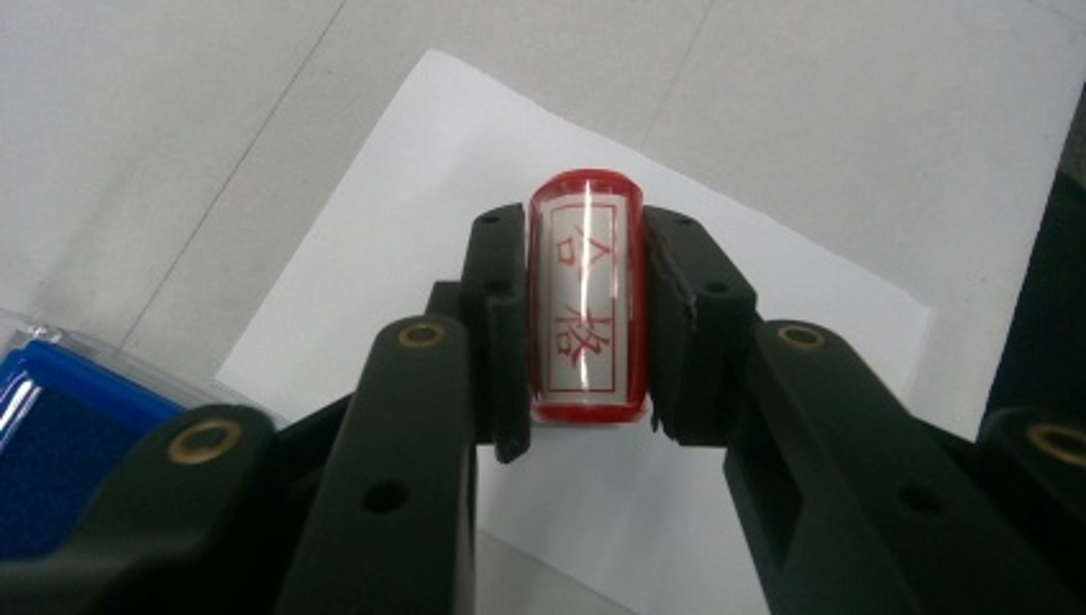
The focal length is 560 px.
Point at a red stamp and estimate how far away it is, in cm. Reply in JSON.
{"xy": [585, 301], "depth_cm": 10.2}
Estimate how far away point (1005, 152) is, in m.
0.157
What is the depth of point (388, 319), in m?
0.137
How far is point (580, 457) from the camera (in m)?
0.134
